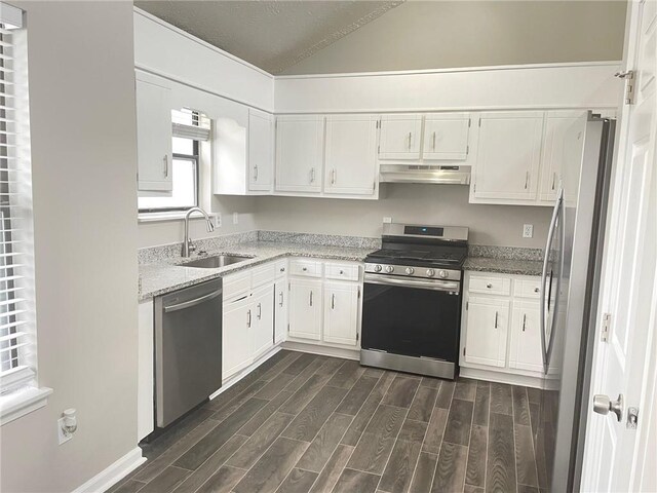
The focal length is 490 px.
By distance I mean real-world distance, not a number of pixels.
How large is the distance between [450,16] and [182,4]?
7.22 ft

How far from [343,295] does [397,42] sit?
7.47ft

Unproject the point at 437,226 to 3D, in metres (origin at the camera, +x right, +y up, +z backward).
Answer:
(0.99, 0.18, -4.44)

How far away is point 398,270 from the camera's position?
157 inches

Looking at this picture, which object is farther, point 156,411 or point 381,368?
point 381,368

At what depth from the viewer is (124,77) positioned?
94.8 inches

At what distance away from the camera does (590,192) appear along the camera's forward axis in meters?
1.95

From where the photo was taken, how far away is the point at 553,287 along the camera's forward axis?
2.36 m

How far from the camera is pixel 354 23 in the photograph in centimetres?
431

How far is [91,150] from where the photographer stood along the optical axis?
2.25m

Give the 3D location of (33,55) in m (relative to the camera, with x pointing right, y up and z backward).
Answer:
(-1.17, 0.75, -1.94)

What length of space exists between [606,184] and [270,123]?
3233 mm

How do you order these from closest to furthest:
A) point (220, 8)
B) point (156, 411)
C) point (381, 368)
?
point (156, 411)
point (220, 8)
point (381, 368)

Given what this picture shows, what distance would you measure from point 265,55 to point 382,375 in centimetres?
297

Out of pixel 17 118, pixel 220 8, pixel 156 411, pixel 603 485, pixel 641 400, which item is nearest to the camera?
pixel 641 400

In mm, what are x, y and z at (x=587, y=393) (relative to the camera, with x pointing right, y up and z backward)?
(1064, -605, -2008)

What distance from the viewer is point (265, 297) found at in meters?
4.02

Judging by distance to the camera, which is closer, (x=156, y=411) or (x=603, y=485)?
(x=603, y=485)

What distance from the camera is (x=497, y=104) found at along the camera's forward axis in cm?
396

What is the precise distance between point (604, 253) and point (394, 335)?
2.35m

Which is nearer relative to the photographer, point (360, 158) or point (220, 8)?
point (220, 8)

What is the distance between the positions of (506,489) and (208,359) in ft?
6.26

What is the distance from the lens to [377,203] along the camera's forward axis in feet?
15.3
